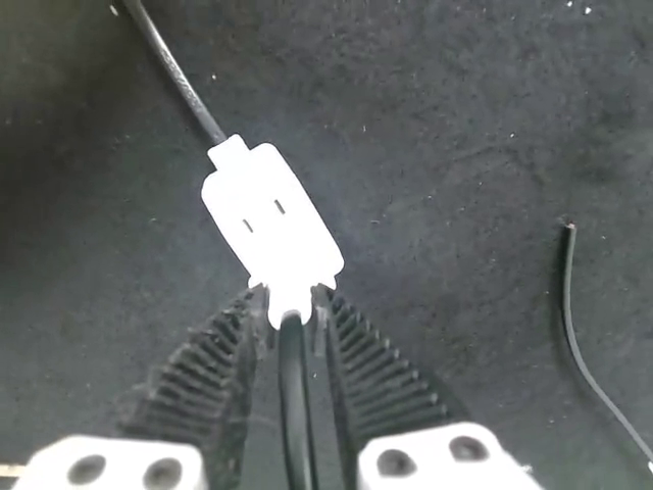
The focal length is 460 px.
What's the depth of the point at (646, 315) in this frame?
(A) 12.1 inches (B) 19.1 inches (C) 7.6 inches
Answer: (C)
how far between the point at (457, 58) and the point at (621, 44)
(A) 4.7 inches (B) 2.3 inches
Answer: (B)
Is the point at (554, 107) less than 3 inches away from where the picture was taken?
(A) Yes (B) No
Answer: (B)
